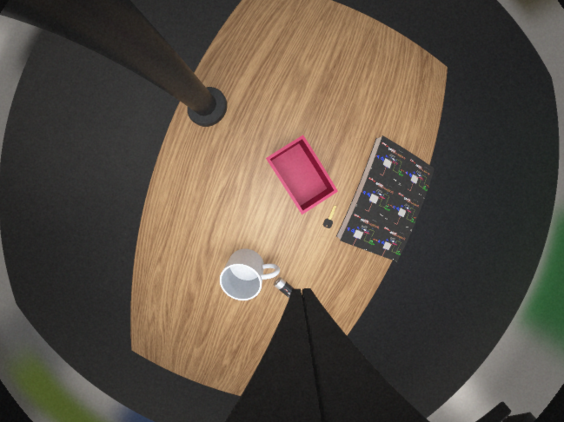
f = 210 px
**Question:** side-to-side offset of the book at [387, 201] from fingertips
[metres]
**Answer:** Right by 0.220 m.

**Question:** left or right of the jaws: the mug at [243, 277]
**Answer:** Left.

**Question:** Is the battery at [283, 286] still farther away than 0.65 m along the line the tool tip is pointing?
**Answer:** No.

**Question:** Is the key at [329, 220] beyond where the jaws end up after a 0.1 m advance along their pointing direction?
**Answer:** Yes.

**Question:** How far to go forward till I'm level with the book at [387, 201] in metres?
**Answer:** 0.328 m.

